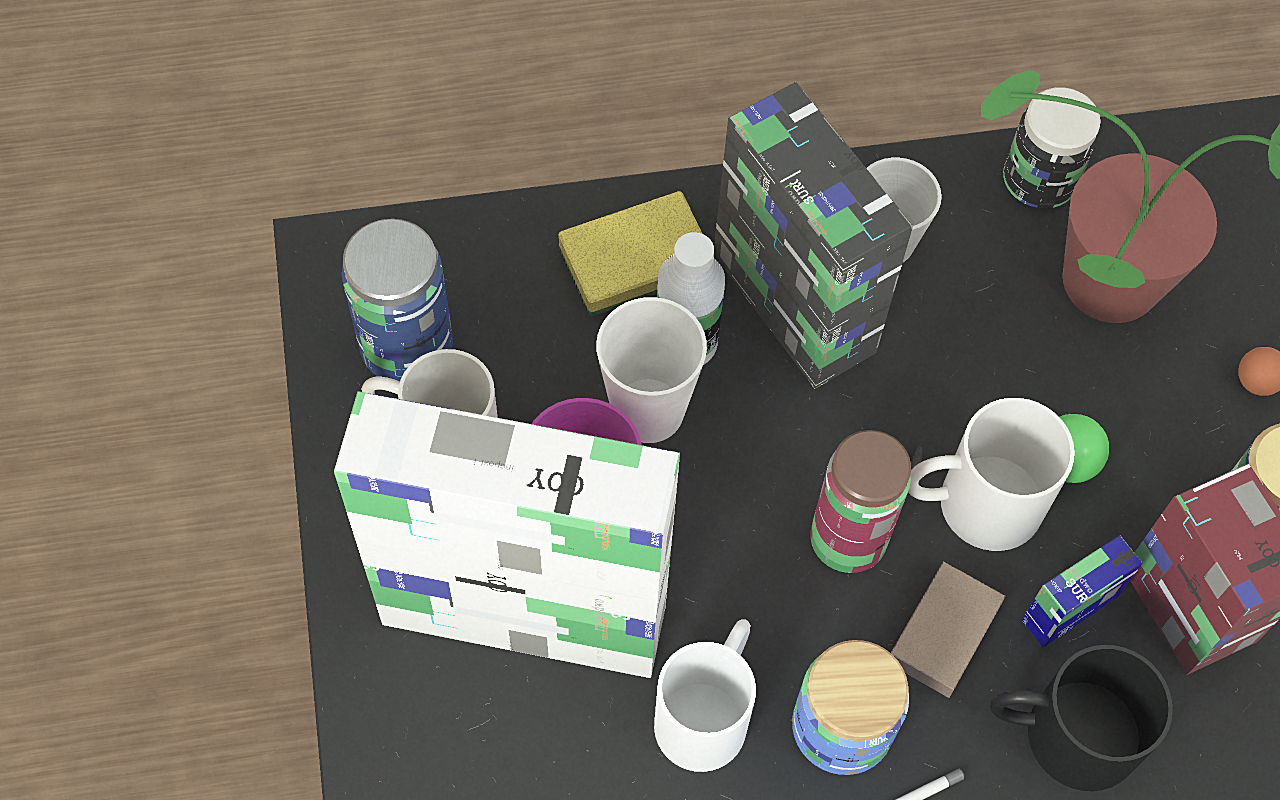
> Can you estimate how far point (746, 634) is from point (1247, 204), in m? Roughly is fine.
0.6 m
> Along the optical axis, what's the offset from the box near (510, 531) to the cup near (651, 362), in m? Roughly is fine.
0.3 m
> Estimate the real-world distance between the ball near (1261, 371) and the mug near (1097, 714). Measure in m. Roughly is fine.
0.3 m
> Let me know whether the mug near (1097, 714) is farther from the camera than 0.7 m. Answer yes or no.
Yes
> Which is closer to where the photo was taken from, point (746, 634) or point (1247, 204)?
Point (746, 634)
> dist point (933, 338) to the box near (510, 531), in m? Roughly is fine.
0.5 m
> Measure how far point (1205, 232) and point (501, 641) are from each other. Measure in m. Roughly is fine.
0.6 m
